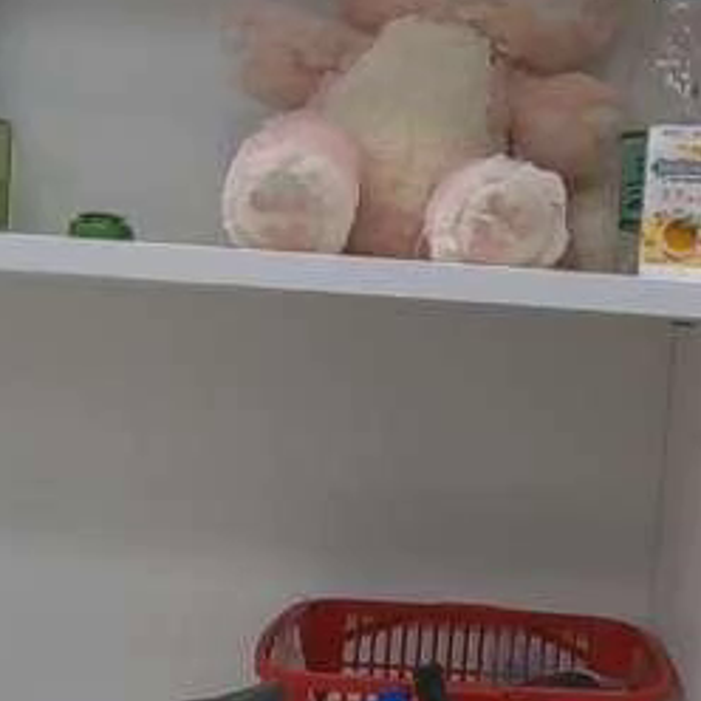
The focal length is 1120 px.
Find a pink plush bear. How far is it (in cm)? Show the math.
Location: (445, 120)
Edges: (243, 44), (581, 67)
Apparent span = √((581 - 243)² + (67 - 44)²) = 339 px
Real span ≈ 20.7 cm
Depth = focal length · real span / apparent span = 1120 · 20.7 / 339 = 68.4 cm
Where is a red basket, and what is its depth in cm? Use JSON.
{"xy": [558, 699], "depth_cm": 61.0}
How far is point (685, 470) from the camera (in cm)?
70.2
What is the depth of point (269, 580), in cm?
79.5
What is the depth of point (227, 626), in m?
0.799
